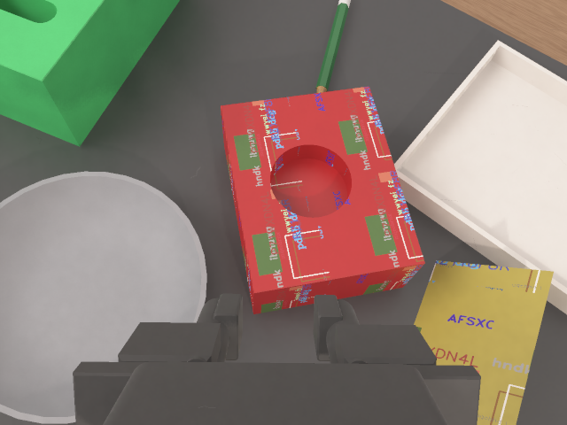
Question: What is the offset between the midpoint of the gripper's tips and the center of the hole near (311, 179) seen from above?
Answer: 0.100 meters

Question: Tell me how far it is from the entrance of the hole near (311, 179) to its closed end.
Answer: 0.016 meters

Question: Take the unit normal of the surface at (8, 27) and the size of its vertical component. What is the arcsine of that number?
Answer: 90 degrees

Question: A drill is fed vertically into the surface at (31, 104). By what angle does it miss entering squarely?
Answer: 90 degrees

